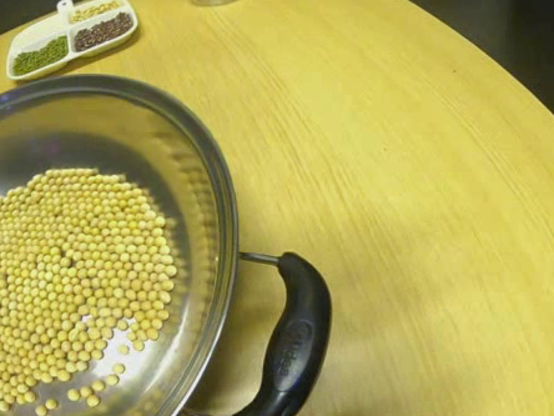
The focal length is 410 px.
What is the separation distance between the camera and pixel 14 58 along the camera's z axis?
0.38 m

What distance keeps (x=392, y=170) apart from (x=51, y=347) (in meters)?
0.25

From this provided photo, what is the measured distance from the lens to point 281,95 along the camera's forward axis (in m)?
0.31

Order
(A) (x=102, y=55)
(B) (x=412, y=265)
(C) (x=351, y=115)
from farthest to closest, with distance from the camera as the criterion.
(A) (x=102, y=55) > (C) (x=351, y=115) > (B) (x=412, y=265)

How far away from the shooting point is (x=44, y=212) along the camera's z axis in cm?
23.0

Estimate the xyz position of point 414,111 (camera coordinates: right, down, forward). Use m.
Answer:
(0.111, -0.088, 0.296)

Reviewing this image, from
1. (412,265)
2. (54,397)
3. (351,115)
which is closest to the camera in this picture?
(54,397)

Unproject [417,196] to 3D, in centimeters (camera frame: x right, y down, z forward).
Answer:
(9.2, -1.1, 25.0)

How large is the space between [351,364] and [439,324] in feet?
0.19

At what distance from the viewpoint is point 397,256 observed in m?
0.23

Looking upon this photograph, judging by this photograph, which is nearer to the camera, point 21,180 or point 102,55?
point 21,180

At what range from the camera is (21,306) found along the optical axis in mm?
195

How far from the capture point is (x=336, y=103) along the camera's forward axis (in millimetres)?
304

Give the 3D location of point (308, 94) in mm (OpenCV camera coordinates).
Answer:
(29, -103, 311)

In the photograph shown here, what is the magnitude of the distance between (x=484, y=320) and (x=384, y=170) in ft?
0.41

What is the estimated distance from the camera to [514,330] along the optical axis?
19.5cm

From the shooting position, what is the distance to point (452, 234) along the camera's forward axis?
0.765ft

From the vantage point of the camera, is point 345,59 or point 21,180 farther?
point 345,59

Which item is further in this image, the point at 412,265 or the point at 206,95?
the point at 206,95

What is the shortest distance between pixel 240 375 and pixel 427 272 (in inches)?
4.87

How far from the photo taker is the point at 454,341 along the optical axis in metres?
0.19

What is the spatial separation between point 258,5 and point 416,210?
12.74 inches

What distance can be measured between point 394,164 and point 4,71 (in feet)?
1.50
